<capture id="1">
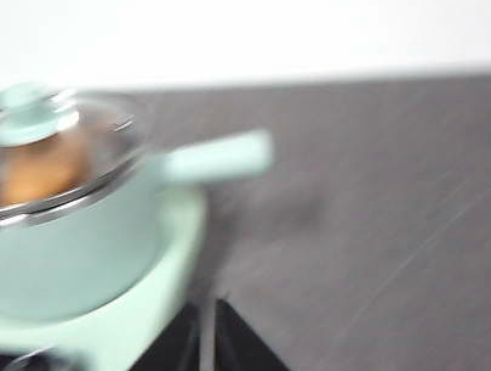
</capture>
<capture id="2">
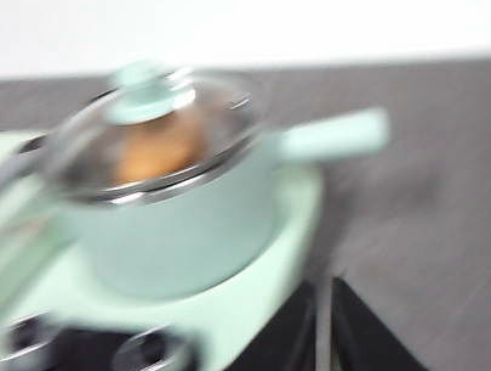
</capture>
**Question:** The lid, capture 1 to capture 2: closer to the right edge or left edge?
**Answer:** Right edge.

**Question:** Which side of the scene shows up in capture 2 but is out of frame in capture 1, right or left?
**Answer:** Left.

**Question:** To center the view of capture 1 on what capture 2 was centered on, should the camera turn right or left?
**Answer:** Left.

